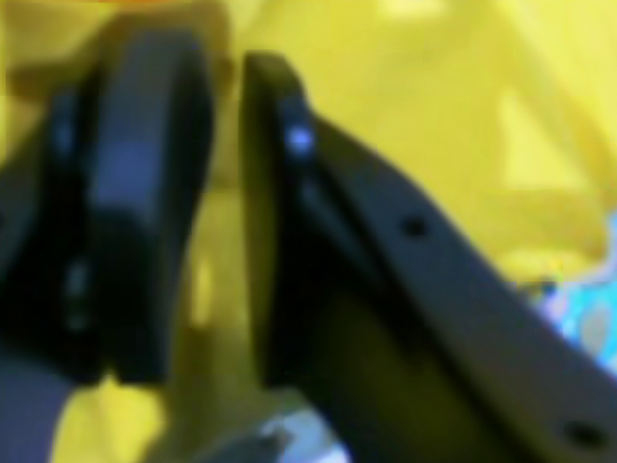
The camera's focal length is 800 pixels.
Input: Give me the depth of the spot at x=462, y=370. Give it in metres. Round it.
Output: about 0.07m
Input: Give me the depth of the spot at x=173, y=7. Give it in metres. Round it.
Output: about 0.15m
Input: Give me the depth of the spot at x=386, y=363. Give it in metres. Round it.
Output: about 0.08m
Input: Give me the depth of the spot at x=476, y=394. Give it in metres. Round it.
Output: about 0.07m
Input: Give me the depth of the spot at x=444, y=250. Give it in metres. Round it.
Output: about 0.08m
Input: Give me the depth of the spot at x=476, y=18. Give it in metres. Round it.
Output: about 0.16m
